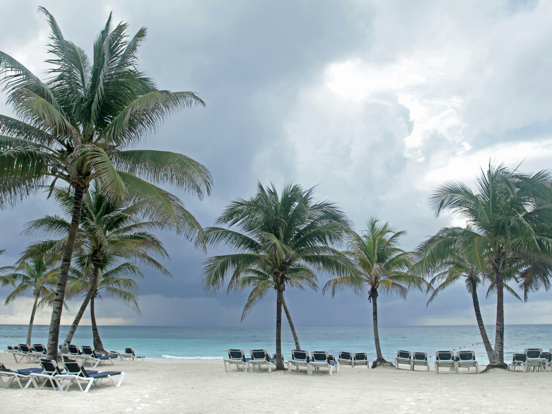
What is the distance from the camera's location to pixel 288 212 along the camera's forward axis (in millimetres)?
13562

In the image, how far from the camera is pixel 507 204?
12.8 metres

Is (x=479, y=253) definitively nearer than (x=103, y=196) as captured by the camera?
Yes

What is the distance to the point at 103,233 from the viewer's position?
570 inches

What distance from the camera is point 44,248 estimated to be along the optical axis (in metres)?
14.8

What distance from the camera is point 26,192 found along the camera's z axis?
8.75 meters

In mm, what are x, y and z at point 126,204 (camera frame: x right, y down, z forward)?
(-5680, -102, 14582)

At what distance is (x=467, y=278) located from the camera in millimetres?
17041

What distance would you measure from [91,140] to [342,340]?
64027 millimetres

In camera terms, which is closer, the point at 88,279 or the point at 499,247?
the point at 499,247

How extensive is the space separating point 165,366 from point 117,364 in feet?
6.73

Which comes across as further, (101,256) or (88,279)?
(88,279)

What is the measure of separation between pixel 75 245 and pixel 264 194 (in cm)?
799

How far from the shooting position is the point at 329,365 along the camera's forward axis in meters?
12.2

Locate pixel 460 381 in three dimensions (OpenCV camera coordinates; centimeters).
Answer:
(518, 491, 1077)

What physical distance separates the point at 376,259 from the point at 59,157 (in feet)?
42.1

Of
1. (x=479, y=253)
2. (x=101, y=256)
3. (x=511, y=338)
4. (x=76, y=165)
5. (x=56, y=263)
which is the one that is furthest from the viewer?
(x=511, y=338)

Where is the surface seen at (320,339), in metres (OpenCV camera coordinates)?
(7.90, 23.44, 67.49)

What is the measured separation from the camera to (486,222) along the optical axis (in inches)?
497

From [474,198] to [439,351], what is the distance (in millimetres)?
5483

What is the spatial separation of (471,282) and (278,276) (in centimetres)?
926

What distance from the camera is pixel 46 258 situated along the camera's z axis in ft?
56.6

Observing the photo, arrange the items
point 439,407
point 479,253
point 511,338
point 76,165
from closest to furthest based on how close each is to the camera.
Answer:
1. point 439,407
2. point 76,165
3. point 479,253
4. point 511,338
